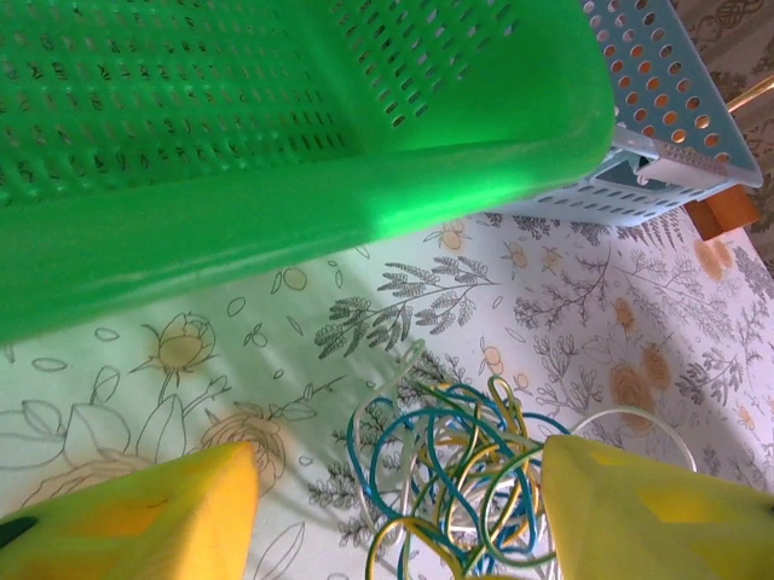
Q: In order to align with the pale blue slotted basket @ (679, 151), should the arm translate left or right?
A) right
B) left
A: A) right
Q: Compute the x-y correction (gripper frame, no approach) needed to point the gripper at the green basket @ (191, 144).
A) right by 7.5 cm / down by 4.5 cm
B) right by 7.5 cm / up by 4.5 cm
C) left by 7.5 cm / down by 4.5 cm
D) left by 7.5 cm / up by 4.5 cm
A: D) left by 7.5 cm / up by 4.5 cm
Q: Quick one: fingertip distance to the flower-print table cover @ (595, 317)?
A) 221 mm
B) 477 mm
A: A) 221 mm
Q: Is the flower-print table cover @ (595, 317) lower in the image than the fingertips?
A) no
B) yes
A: A) no
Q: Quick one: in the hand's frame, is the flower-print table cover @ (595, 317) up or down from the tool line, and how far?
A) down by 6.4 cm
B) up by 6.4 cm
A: A) down by 6.4 cm
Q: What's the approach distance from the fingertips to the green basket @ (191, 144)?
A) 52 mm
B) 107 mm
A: B) 107 mm
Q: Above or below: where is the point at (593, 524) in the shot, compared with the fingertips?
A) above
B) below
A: B) below
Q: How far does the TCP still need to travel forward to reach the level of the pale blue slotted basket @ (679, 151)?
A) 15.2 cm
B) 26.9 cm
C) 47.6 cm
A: A) 15.2 cm
